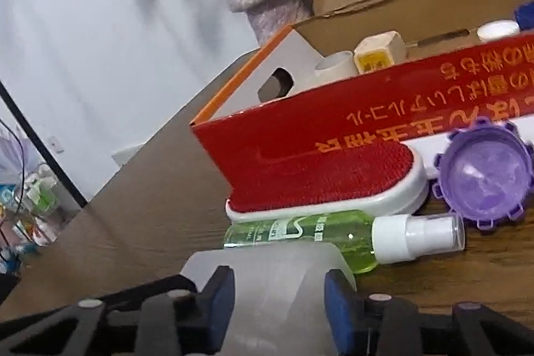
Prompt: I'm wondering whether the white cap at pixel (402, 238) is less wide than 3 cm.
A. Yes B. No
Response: A

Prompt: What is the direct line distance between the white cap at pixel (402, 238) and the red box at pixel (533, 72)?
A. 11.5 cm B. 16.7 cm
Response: A

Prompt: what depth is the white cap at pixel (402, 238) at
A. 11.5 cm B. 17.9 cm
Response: B

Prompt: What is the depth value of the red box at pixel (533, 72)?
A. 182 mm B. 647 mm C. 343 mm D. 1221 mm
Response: A

